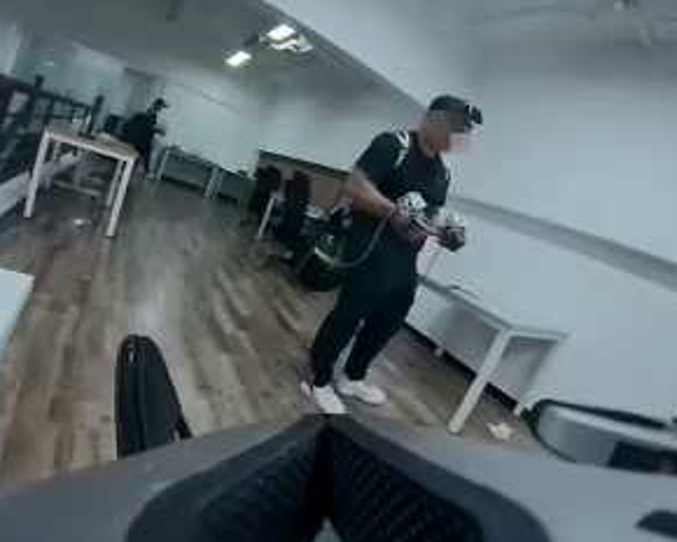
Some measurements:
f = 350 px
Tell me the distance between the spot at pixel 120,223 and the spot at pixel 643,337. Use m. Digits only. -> 4.78
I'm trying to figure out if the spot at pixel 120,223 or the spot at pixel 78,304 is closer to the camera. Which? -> spot at pixel 78,304
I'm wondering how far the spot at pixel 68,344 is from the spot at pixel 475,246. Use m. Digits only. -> 3.26
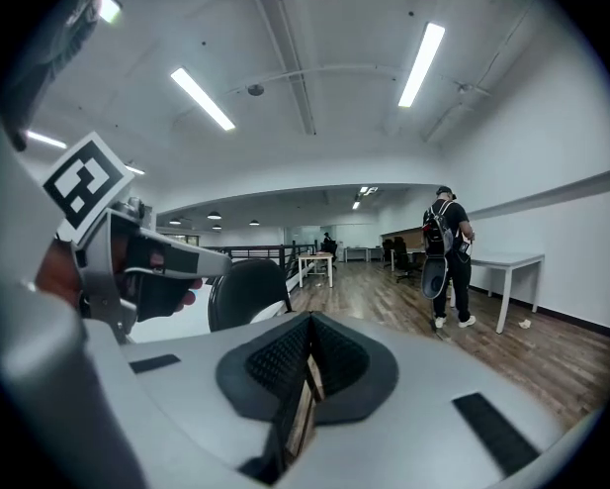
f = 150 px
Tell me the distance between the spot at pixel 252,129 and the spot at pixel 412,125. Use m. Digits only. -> 3.55
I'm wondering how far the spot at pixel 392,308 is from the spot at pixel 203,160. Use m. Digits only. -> 5.71
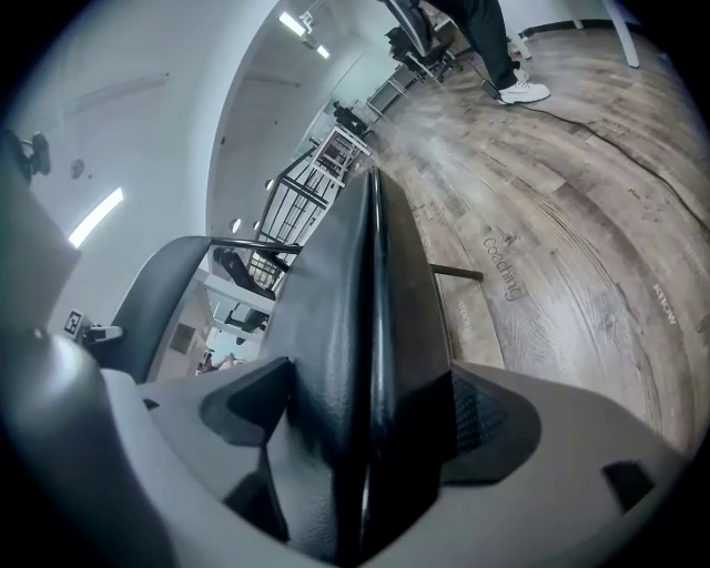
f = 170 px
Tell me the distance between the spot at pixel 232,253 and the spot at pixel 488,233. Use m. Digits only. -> 2.06
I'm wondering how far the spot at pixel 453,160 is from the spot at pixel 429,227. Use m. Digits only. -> 0.45
